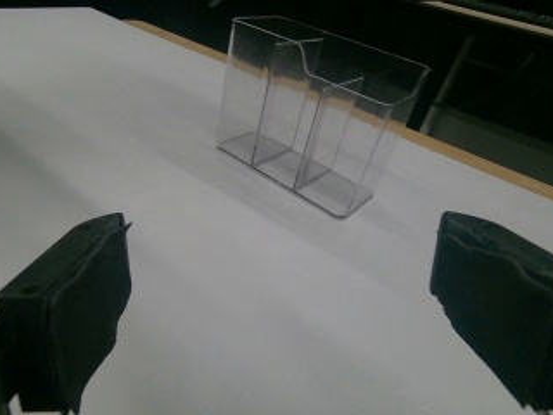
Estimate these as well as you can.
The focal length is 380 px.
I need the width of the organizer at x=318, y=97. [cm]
13.1 centimetres
